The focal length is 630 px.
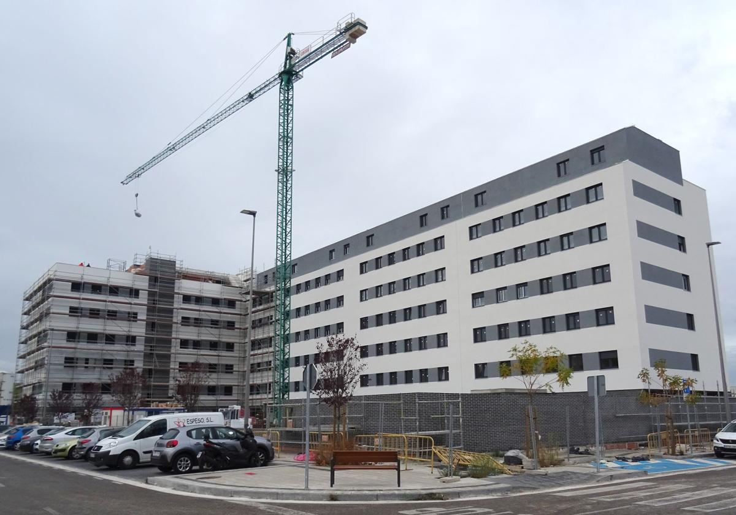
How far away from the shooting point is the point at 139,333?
68.2 metres

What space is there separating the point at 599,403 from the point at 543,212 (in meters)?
15.4

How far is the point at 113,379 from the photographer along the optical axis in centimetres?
6216

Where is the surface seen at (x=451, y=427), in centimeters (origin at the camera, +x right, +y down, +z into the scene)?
(232, 472, 1734)

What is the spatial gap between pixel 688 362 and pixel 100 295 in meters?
56.6

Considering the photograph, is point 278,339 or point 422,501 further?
point 278,339

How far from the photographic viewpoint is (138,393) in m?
60.7

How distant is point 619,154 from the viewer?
3691 centimetres

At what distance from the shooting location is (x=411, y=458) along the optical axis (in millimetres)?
21672

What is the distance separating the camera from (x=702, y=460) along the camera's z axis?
23.1 m

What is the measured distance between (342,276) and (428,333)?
13.7 m

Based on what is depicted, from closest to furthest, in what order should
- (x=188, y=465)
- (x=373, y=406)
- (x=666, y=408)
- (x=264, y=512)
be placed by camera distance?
(x=264, y=512) < (x=188, y=465) < (x=373, y=406) < (x=666, y=408)

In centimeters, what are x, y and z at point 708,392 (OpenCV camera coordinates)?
(2073, 821, 3812)

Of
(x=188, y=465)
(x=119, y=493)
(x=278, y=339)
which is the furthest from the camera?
(x=278, y=339)

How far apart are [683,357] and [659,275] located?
502 cm

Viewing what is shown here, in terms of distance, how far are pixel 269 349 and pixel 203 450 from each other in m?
54.0

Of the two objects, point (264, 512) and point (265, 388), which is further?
point (265, 388)

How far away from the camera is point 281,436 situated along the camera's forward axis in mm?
29906

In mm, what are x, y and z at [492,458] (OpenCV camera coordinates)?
(3947, 6372, 19781)

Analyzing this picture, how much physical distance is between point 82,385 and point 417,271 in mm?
37649

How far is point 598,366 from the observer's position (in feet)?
117

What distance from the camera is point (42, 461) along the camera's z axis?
1059 inches
